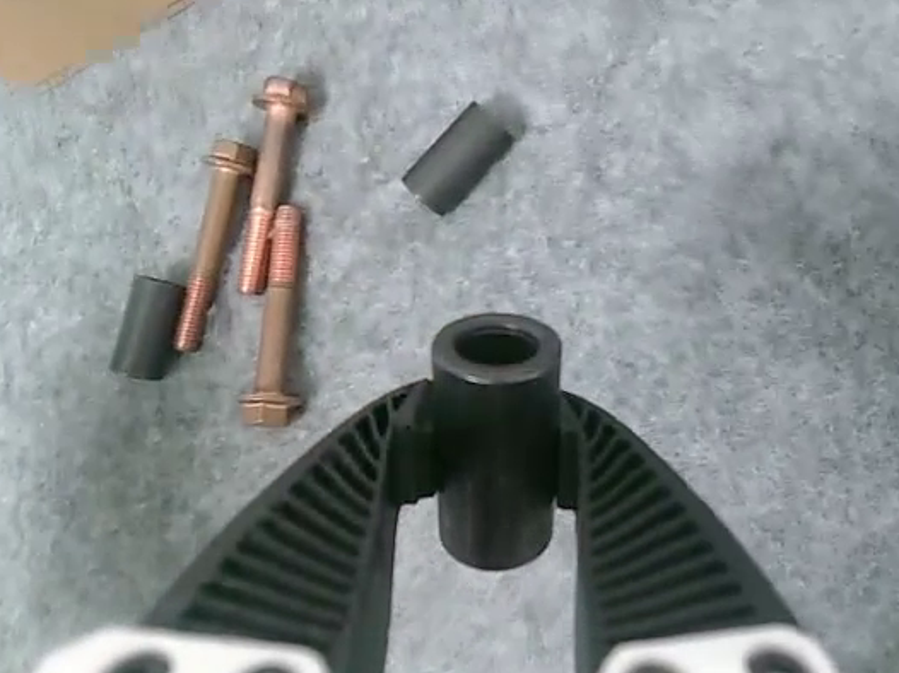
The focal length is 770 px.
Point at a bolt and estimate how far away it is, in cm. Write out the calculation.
Position in the image: (233, 161)
Endpoints: (197, 349), (234, 142)
Apparent span = √((234 - 197)² + (349 - 142)²) = 210 px
Real span ≈ 7.2 cm
Distance = focal length × real span / apparent span = 770 × 7.2 / 210 = 26.4 cm
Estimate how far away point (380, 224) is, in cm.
25.7
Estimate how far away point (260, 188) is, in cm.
26.2
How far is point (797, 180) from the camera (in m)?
0.22
